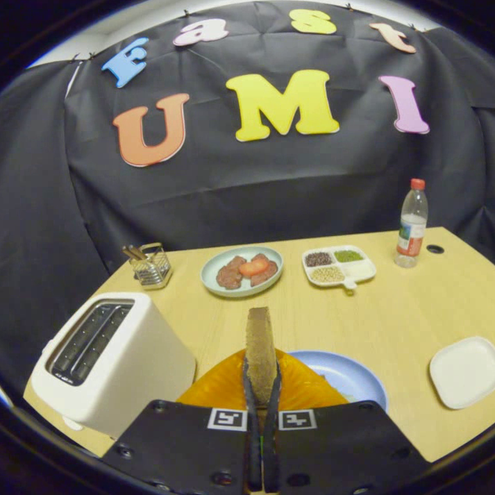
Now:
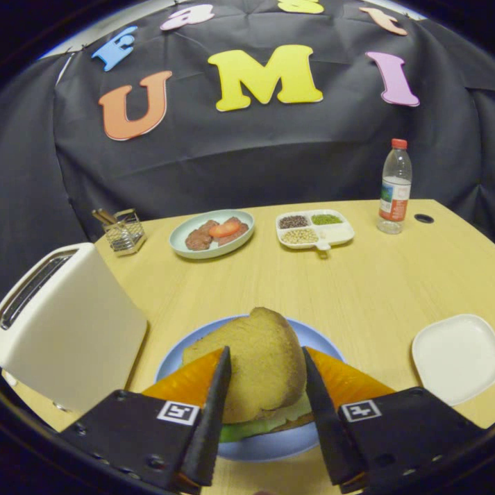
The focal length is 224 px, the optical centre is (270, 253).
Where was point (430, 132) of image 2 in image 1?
[439, 157]
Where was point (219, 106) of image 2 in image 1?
[238, 136]
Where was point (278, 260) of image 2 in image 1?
[309, 298]
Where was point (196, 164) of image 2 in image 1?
[217, 195]
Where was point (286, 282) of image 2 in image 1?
[320, 318]
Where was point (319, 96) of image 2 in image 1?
[335, 127]
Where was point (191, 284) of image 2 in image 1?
[231, 322]
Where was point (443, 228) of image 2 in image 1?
[452, 257]
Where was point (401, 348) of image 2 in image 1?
[420, 370]
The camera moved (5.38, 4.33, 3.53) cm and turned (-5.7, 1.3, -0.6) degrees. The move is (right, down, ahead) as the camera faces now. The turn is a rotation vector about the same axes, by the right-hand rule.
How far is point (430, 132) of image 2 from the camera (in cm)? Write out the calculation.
Match in image 1: (439, 157)
Lens distortion: too large to triangulate
Estimated depth: about 55.9 cm
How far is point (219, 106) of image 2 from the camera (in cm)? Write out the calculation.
Match in image 1: (238, 136)
Lens distortion: too large to triangulate
Estimated depth: about 57.1 cm
